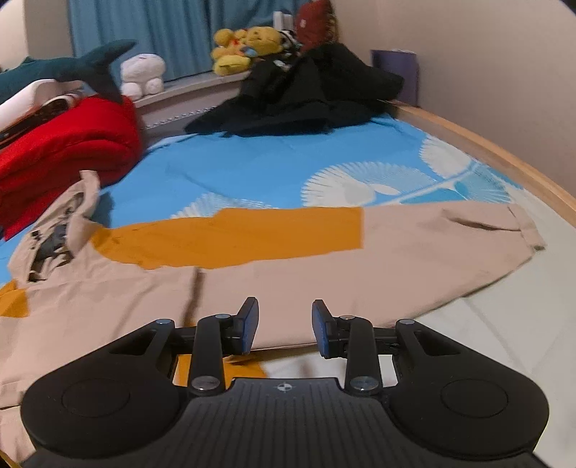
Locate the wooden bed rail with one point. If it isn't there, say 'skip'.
<504, 158>

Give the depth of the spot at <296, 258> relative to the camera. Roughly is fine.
0.32 m or so.

